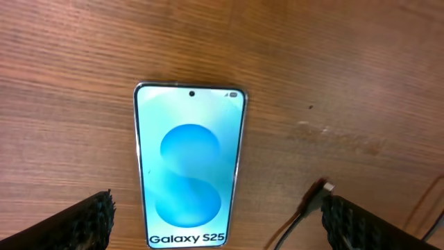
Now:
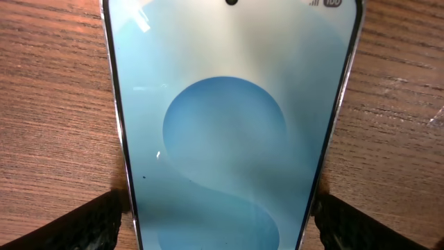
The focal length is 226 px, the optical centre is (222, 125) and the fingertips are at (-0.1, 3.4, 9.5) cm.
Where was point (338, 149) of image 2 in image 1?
[246, 153]
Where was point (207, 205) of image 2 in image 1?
[180, 185]
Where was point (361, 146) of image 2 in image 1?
[257, 151]
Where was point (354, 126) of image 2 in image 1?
[252, 142]
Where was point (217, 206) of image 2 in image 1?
[185, 185]
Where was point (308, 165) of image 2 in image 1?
[231, 161]
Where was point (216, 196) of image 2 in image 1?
[184, 180]
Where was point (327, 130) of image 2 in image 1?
[238, 145]
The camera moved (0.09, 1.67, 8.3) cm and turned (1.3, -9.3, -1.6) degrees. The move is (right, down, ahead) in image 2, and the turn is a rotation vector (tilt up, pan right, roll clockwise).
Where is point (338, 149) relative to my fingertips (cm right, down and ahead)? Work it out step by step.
Match in image 1: (246, 153)
Lens distortion: small
Without the rotation = (246, 153) rotated by (-1.3, 9.3, 1.6) degrees = (283, 160)
Parallax in x = 283 - 338 = -55 px
Pixels from centre = 283 - 222 = 61 px
Depth = (focal length · move right - pixels from centre · move ahead) / parallax = (226 · 0.09 - 61 · 8.3) / (-55) = (20.34 - 506.3) / (-55) = -485.96 / (-55) = 8.8 cm
Right of the camera = (x - centre x) · depth / focal length = (338 - 222) · 8.8 / 226 = 4.5 cm
Down from the camera = (y - centre y) · depth / focal length = (149 - 125) · 8.8 / 226 = 0.9 cm
From the fingertips = (right, down, depth) - fingertips = (4.5, 0.9, 8.8) - (-0.1, 3.4, 9.5) = (4.6, -2.5, -0.7) cm
Is that point where the fingertips would close? no
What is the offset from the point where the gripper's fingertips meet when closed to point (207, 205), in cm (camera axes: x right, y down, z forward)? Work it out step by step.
Match in image 1: (180, 185)
Lens distortion: small
Without the rotation = (180, 185) rotated by (-1.3, 9.3, 1.6) degrees = (215, 189)
Parallax in y = 189 - 205 = -16 px
Pixels from centre = 189 - 125 = 64 px
Depth = (focal length · move down - pixels from centre · move ahead) / parallax = (226 · 1.67 - 64 · 8.3) / (-16) = (377.42 - 531.2) / (-16) = -153.78 / (-16) = 9.6 cm
Right of the camera = (x - centre x) · depth / focal length = (207 - 222) · 9.6 / 226 = -0.6 cm
Down from the camera = (y - centre y) · depth / focal length = (205 - 125) · 9.6 / 226 = 3.4 cm
From the fingertips = (right, down, depth) - fingertips = (-0.6, 3.4, 9.6) - (-0.1, 3.4, 9.5) = (-0.5, 0.0, 0.1) cm
Is that point where the fingertips would close? yes
